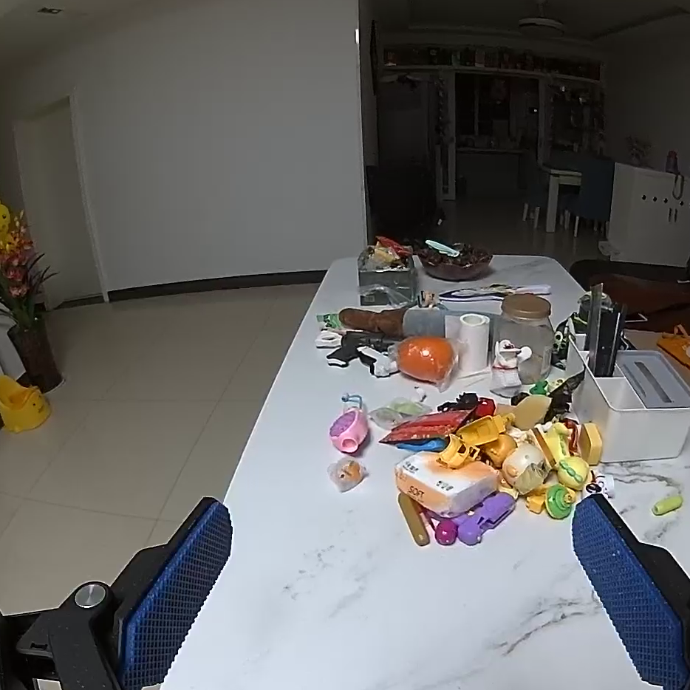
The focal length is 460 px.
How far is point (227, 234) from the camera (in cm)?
326.7
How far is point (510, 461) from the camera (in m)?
0.603
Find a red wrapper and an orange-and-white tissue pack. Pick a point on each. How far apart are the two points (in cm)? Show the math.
Red wrapper: pixel (424, 428), depth ≈ 66.9 cm
Orange-and-white tissue pack: pixel (445, 482), depth ≈ 57.0 cm
Offset across the image ≈ 6.3 cm
Depth offset = 66.9 - 57.0 = 9.9 cm
Total distance = √(offset across the image² + depth offset²) = √(6.3² + 9.9²) = 11.7 cm
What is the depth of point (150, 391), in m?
2.204
